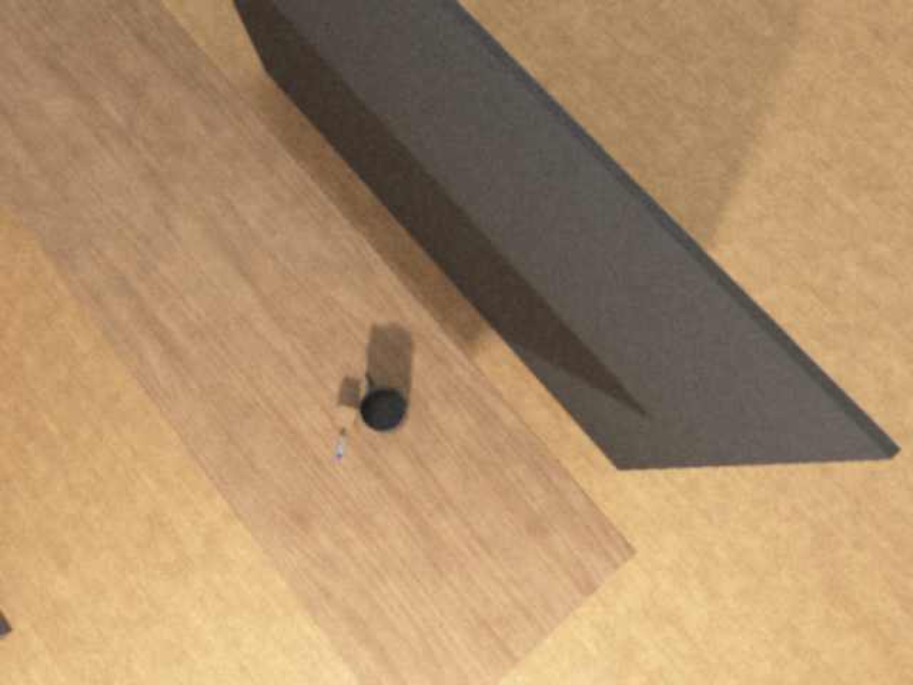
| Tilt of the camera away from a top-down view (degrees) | 13 |
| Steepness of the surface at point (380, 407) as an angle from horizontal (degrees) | 0 |
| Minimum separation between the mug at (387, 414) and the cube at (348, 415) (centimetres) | 1 |
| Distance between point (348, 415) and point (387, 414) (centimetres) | 8 |
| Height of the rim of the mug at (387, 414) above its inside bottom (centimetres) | 7 |
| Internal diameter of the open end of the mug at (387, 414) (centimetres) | 8 |
